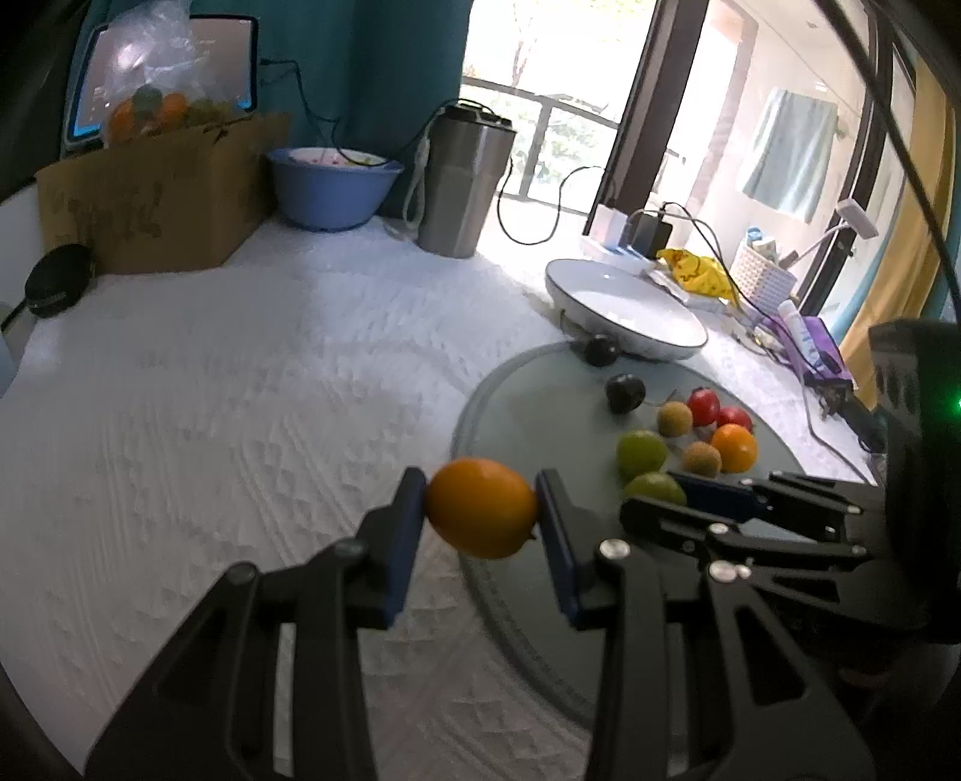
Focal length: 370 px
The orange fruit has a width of 3.5 centimetres.
